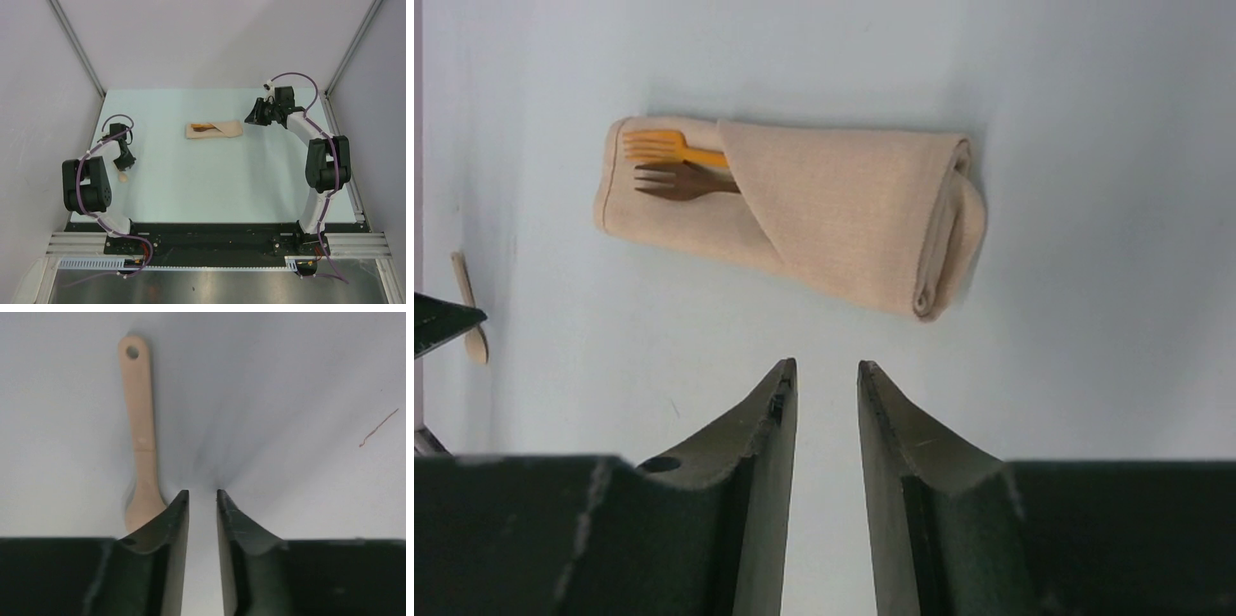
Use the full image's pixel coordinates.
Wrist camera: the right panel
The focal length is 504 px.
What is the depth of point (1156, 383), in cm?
19.6
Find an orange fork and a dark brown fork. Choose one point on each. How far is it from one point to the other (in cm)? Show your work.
Orange fork: pixel (671, 150), depth ≈ 31.3 cm
Dark brown fork: pixel (684, 183), depth ≈ 31.0 cm
Offset in the image plane ≈ 2.3 cm
Depth offset = 31.3 - 31.0 = 0.3 cm
Total distance = √(offset in the image plane² + depth offset²) = √(2.3² + 0.3²) = 2.3 cm
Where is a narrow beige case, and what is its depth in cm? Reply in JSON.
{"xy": [825, 226], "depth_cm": 24.8}
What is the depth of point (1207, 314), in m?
0.185
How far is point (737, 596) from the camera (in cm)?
7.0
